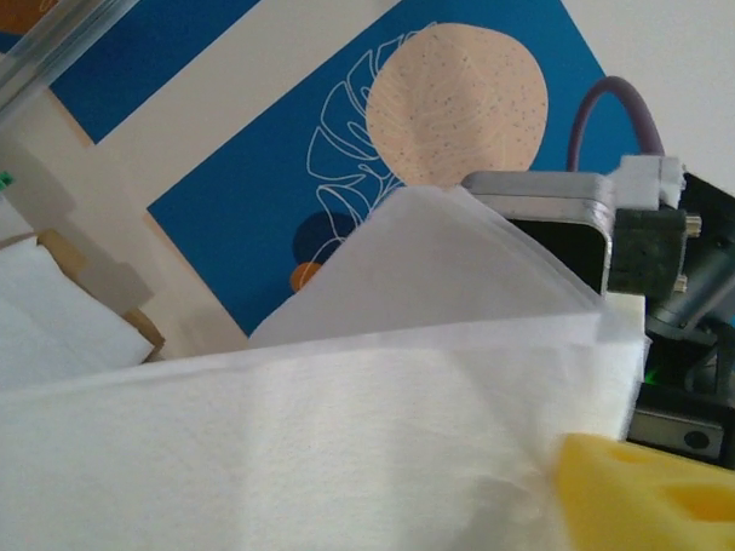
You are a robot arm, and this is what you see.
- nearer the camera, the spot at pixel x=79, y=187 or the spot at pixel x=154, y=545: spot at pixel x=154, y=545
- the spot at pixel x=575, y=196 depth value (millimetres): 118
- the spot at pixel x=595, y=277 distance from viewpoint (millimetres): 116
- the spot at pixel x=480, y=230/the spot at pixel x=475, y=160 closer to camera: spot at pixel x=480, y=230
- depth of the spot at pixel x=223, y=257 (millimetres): 702
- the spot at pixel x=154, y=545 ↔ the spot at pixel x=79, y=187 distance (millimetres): 758
